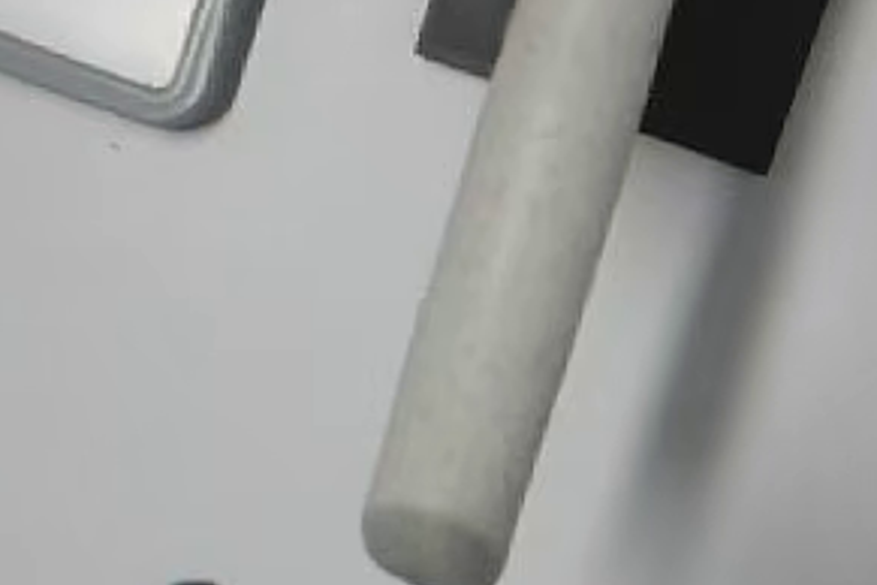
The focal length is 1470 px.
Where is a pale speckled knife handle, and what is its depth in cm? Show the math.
Location: (534, 203)
Edges: (481, 124), (625, 168)
Size in the image = sqrt((625 - 481)**2 + (168 - 124)**2) = 151 px
Actual size ~ 1.7 cm
Distance from the camera = focal length * actual size / size in the image = 1470 * 1.7 / 151 = 16.5 cm
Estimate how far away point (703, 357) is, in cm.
31.6
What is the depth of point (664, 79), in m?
0.302
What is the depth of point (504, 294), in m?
0.167
